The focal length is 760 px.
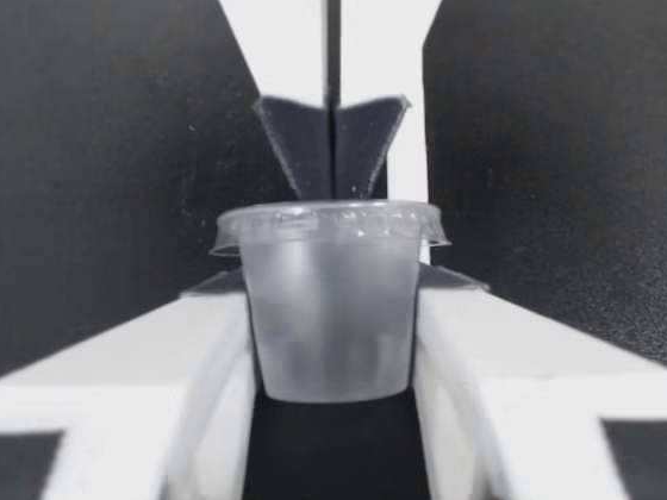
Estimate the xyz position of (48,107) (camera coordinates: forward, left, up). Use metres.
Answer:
(0.187, 0.070, 0.035)

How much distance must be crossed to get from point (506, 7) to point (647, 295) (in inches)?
3.17

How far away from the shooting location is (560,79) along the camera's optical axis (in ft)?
0.59

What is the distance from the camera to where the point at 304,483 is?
146 millimetres

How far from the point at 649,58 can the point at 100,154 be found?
133 mm

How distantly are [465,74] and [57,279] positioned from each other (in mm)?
105

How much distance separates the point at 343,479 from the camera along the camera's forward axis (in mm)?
145

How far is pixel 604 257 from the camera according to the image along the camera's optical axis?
0.530 feet

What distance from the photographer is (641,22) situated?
186 millimetres

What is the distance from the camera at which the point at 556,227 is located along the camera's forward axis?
0.17 metres

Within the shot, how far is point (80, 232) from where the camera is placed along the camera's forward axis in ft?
0.56

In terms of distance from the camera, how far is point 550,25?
0.19 meters

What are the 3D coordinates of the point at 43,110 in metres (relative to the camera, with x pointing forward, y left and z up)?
(0.186, 0.071, 0.034)

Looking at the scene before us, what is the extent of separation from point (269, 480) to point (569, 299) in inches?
2.80

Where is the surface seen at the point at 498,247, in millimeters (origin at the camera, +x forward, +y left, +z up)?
(164, -36, 1)

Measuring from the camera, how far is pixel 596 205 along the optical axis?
0.17 meters

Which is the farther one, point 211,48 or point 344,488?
point 211,48

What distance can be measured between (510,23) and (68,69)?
0.11 metres

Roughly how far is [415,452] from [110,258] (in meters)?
0.08
